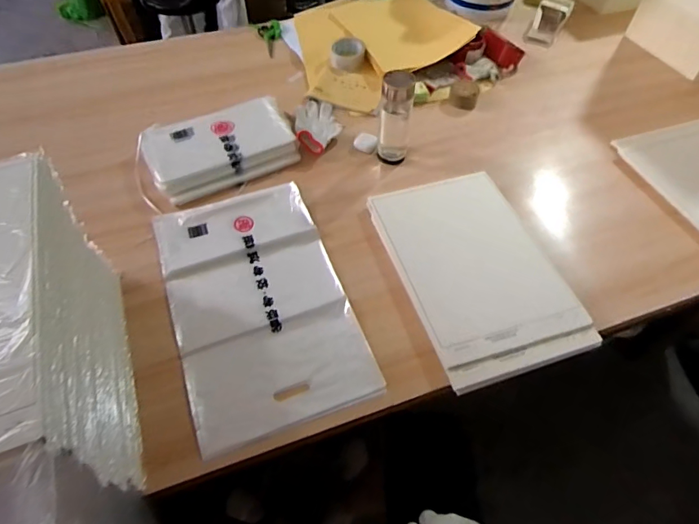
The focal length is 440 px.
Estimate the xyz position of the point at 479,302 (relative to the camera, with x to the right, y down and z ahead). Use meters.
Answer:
(0.225, 0.070, 0.756)

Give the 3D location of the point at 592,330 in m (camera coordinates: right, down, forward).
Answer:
(0.395, 0.111, 0.714)

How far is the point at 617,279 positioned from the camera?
81.5cm

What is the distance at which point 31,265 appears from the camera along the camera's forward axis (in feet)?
1.493

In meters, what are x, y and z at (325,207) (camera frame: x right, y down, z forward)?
(-0.050, -0.114, 0.910)

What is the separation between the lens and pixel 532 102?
1131 mm

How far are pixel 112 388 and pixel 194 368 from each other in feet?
0.392

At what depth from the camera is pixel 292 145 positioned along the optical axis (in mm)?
979

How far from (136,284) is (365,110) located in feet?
2.257

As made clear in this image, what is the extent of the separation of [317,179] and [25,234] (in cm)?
57.6

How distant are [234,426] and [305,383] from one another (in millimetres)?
118

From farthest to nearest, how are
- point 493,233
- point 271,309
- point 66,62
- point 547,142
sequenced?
point 66,62, point 547,142, point 493,233, point 271,309

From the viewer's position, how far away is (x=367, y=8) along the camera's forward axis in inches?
53.09

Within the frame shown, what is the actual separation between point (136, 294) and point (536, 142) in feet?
3.027

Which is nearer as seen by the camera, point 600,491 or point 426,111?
point 426,111

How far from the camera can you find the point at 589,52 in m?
1.268

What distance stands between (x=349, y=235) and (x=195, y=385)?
1.262 feet

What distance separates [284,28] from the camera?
136.2 cm

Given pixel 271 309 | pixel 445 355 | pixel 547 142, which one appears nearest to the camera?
pixel 445 355

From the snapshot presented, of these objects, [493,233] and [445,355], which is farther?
[493,233]

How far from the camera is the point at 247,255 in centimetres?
82.8

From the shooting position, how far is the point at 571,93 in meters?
1.158

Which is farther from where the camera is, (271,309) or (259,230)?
(259,230)
